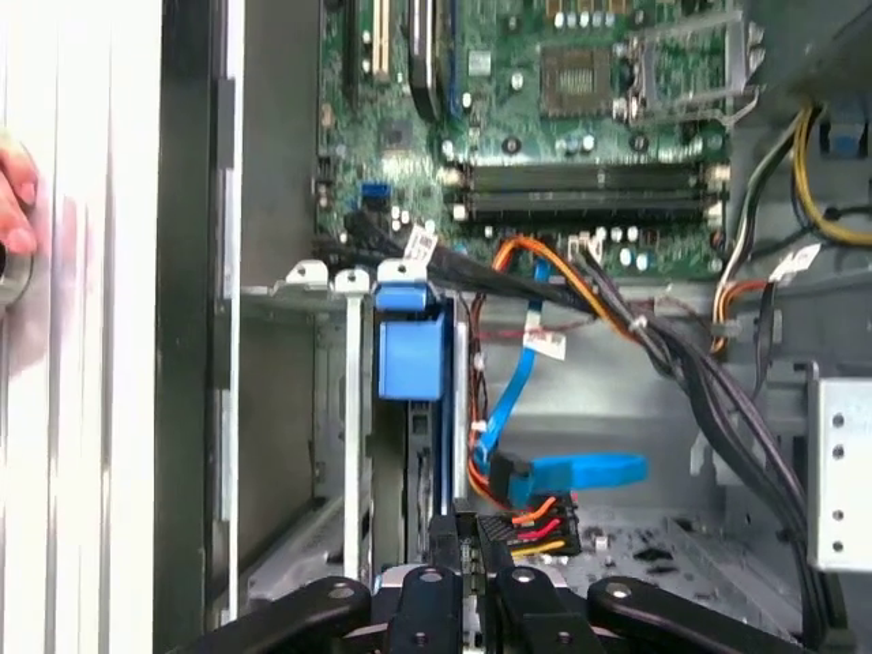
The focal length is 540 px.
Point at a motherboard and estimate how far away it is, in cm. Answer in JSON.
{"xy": [545, 109], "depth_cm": 32.3}
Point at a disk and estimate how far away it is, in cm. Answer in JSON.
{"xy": [409, 357], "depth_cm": 19.0}
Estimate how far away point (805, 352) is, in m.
0.24
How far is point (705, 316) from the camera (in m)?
0.32
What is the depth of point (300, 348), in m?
0.32
